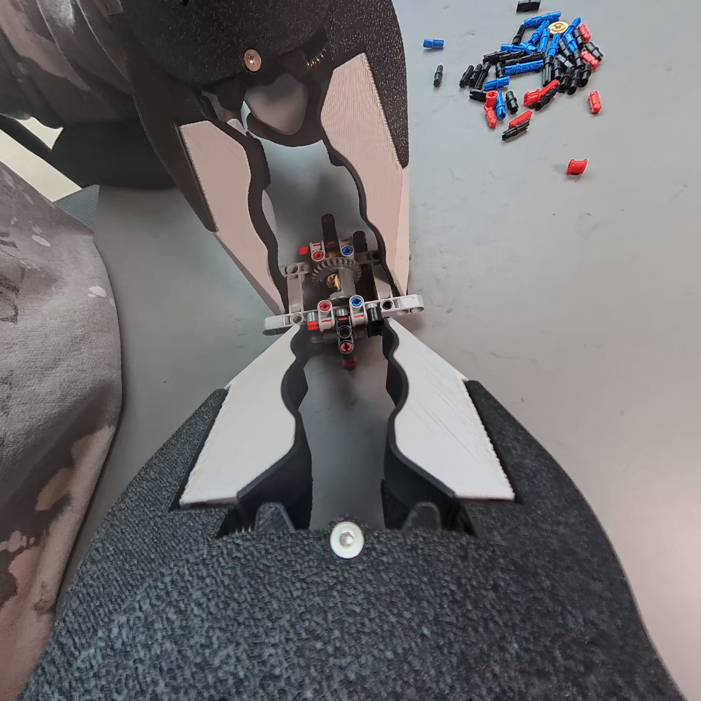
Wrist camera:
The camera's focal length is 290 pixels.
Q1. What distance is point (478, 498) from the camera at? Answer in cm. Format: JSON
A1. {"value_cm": 6.2}

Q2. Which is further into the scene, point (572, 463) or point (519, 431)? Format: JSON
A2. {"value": "point (572, 463)"}

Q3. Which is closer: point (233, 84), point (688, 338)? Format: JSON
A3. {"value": "point (233, 84)"}

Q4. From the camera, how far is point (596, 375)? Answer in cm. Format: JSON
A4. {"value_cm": 13.8}

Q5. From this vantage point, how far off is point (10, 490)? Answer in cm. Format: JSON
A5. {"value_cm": 13.9}

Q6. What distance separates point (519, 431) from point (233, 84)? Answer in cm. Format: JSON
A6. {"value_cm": 15.5}

